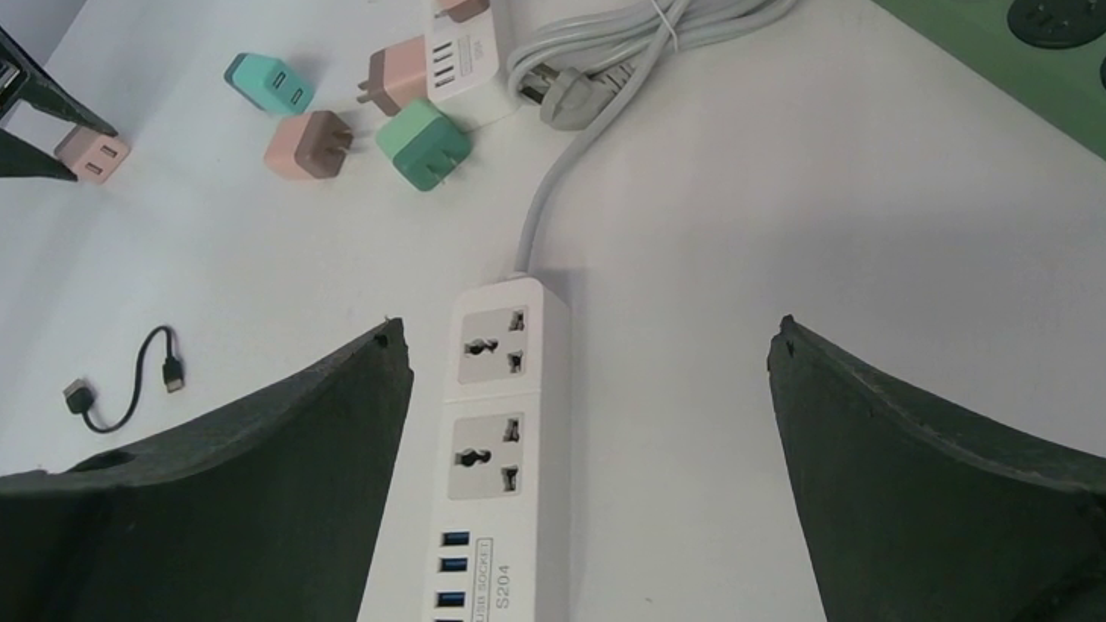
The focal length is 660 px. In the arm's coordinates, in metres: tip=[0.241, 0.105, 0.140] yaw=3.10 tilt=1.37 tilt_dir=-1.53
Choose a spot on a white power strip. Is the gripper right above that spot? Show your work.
White power strip: at (499, 516)
Going straight down, the gripper lands at: (717, 443)
Offset right in the image ≈ -0.082 m
Offset up in the image ≈ -0.028 m
Image right, in the arm's axes = (cos(yaw), sin(yaw)) = (cos(3.10), sin(3.10)) = (-0.999, 0.042)
Image up, in the arm's axes = (-sin(yaw), cos(yaw)) = (-0.042, -0.999)
Move = offset right * image right + offset up * image up = -0.082 * (-0.999, 0.042) + (-0.028) * (-0.042, -0.999) = (0.083, 0.025) m
Target = tip + move = (0.241, 0.105) + (0.083, 0.025) = (0.324, 0.130) m
Distance to move = sqrt(0.083^2 + 0.025^2) = 0.087 m
Lined up (within 0.02 m)? 0.087 >= 0.02, so no
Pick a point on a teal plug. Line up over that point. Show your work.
Teal plug: at (424, 143)
Going straight down, the gripper lands at: (717, 443)
Offset right in the image ≈ -0.153 m
Offset up in the image ≈ 0.178 m
Image right, in the arm's axes = (cos(yaw), sin(yaw)) = (cos(3.10), sin(3.10)) = (-0.999, 0.042)
Image up, in the arm's axes = (-sin(yaw), cos(yaw)) = (-0.042, -0.999)
Move = offset right * image right + offset up * image up = -0.153 * (-0.999, 0.042) + 0.178 * (-0.042, -0.999) = (0.145, -0.184) m
Target = tip + move = (0.241, 0.105) + (0.145, -0.184) = (0.386, -0.079) m
Distance to move = sqrt(0.145^2 + (-0.184)^2) = 0.234 m
Lined up to begin with (within 0.02 m)? 0.234 >= 0.02, so no
